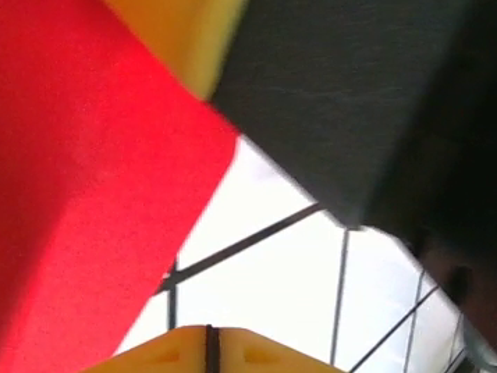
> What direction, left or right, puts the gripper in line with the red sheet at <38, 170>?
It's left for the red sheet at <38, 170>.
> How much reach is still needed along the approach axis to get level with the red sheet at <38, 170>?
The red sheet at <38, 170> is 27 mm ahead.
